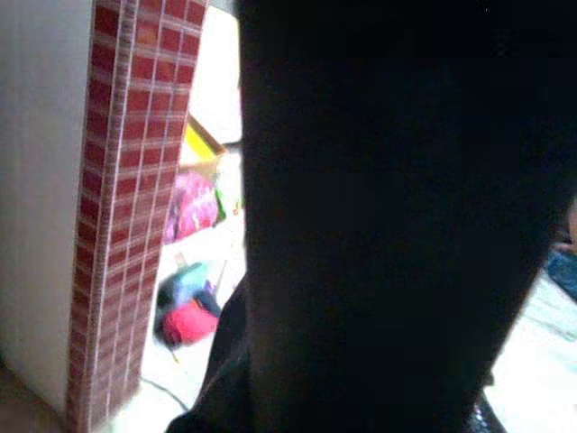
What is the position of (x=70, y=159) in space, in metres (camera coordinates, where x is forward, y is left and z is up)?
(0.606, 0.370, 0.088)

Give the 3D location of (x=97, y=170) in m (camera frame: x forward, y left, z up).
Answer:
(0.576, 0.308, 0.066)

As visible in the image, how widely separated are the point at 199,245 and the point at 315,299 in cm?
97.7

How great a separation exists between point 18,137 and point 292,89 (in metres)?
0.797

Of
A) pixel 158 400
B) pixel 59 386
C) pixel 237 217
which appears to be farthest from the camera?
pixel 237 217

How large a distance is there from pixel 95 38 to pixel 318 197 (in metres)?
0.586

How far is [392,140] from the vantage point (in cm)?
5.4

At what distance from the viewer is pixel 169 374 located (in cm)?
101.3

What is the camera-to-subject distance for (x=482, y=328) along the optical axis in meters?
0.060

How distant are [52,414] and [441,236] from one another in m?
1.082

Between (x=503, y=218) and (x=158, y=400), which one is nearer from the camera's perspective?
(x=503, y=218)

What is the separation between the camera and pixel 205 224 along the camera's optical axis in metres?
0.998

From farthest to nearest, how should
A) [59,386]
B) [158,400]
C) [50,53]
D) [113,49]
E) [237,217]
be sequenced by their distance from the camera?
[237,217], [158,400], [59,386], [50,53], [113,49]

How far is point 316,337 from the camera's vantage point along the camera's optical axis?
65 mm

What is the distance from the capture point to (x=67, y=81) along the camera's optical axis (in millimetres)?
566

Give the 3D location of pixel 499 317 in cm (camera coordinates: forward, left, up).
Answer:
(6.0, -3.4, -1.7)

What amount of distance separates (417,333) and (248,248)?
3.2 centimetres

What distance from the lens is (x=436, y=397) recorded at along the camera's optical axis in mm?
65

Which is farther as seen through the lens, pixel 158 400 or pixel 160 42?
pixel 158 400

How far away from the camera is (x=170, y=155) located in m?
0.680

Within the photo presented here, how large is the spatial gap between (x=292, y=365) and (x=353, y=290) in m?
0.020

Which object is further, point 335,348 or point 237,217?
point 237,217

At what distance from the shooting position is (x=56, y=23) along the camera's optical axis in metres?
0.543
